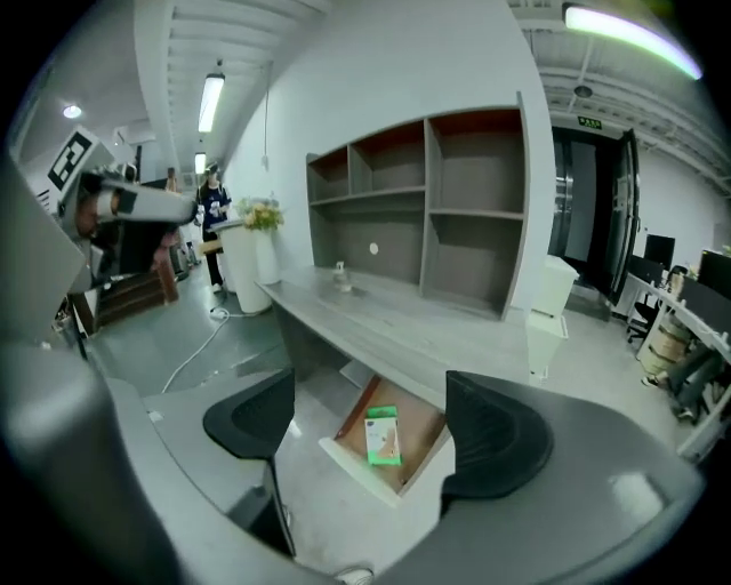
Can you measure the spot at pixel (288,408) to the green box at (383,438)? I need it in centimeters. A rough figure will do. 35 cm.
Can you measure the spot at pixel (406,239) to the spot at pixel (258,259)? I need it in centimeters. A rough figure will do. 62 cm.
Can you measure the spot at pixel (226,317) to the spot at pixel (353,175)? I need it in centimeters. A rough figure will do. 148 cm.
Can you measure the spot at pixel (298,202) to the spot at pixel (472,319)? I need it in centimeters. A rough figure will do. 122 cm.
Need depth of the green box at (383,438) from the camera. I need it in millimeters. 298 mm.
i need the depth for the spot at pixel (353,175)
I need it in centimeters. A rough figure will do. 58 cm.
